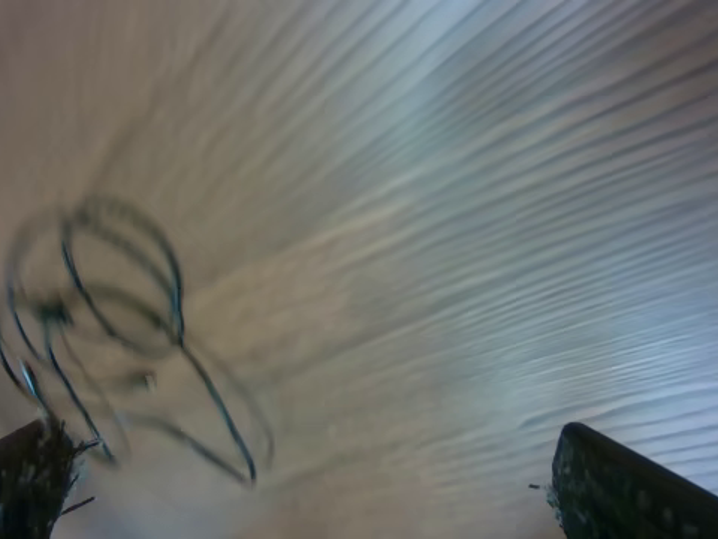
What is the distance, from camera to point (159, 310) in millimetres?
378

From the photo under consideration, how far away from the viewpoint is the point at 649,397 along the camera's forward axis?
27.5 cm

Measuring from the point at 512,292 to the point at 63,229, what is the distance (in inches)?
13.45

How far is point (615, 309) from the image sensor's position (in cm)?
25.8

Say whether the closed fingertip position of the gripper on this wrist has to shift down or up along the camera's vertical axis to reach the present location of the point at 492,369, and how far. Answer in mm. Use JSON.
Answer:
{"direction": "down", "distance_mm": 26}

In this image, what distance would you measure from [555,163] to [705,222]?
6.8 cm

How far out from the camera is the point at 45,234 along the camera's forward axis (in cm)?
38.4

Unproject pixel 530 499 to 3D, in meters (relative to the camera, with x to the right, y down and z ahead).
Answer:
(0.116, 0.156, 0.339)

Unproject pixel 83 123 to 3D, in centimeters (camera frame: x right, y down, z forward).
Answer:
(-18.9, -10.0, 31.6)

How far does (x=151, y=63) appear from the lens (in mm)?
278

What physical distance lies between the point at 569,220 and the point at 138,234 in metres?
0.284

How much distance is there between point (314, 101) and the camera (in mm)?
257

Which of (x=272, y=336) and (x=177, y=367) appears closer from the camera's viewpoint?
(x=272, y=336)

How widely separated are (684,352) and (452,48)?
7.48 inches

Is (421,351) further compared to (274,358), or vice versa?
(274,358)

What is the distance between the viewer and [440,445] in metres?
0.343

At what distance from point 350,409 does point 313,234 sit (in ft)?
0.458

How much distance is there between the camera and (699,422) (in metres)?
0.272

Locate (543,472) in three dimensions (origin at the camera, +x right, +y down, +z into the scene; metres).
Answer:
(0.119, 0.132, 0.324)

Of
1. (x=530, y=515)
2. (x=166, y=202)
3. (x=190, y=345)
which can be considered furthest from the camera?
(x=190, y=345)

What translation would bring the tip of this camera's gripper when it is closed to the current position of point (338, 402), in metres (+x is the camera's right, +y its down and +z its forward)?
(-0.007, 0.063, 0.263)

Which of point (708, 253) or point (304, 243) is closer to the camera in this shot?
point (708, 253)

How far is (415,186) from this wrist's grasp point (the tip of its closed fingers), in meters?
0.188

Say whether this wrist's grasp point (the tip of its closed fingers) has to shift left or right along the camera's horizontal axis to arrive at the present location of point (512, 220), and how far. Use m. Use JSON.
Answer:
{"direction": "right", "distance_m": 0.085}

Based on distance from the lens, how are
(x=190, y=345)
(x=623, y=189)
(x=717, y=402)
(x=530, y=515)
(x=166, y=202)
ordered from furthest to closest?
(x=190, y=345) → (x=530, y=515) → (x=166, y=202) → (x=717, y=402) → (x=623, y=189)

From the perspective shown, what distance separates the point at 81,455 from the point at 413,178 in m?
0.536

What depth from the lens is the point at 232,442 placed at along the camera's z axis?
42.9 centimetres
